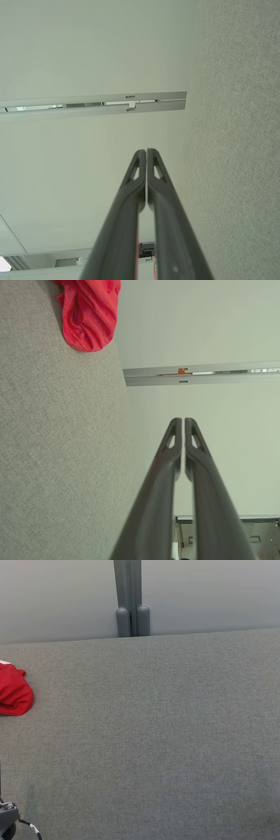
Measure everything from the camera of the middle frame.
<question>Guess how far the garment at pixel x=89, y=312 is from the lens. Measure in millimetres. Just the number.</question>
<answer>226</answer>
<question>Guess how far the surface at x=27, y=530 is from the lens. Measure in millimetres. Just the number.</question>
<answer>189</answer>
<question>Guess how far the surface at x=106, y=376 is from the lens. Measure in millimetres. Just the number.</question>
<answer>332</answer>
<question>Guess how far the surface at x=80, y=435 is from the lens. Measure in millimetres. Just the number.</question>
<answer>260</answer>
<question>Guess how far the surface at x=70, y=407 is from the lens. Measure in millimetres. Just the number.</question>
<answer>242</answer>
